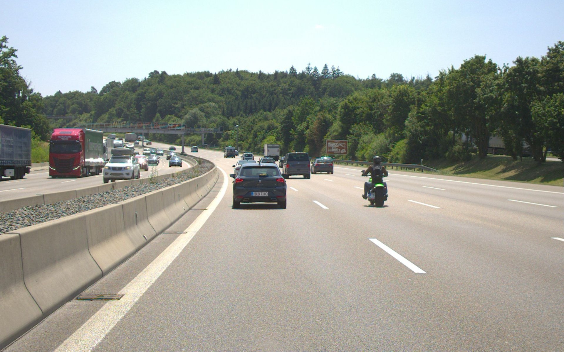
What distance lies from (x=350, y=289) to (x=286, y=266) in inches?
102

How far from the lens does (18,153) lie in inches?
2912

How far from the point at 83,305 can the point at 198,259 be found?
505 centimetres

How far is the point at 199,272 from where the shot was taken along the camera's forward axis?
14.0 m

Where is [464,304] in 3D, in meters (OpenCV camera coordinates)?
(1.97, 1.40, 10.73)

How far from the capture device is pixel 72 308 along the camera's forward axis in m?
10.4

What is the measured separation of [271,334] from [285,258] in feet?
22.1

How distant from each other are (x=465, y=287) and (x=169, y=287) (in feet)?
11.8

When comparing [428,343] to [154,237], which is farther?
[154,237]

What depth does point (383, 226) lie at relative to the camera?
23.1m

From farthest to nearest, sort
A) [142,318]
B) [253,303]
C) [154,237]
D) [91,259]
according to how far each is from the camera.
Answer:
[154,237], [91,259], [253,303], [142,318]

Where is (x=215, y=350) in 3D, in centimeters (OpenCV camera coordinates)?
(-52, 142, 807)

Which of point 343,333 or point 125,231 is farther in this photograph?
point 125,231

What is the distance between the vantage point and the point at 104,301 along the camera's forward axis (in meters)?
11.1

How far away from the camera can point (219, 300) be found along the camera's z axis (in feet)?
36.4

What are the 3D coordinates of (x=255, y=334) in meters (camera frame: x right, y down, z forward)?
(-0.22, 1.43, 8.92)

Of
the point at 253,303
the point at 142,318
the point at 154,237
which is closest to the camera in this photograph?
the point at 142,318

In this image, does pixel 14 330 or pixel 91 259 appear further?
pixel 91 259

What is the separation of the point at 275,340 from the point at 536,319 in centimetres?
275

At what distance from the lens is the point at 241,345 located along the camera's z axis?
8.39 meters

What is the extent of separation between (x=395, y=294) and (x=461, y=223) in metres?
12.9

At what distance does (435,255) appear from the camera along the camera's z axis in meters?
16.3

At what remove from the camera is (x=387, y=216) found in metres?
27.0
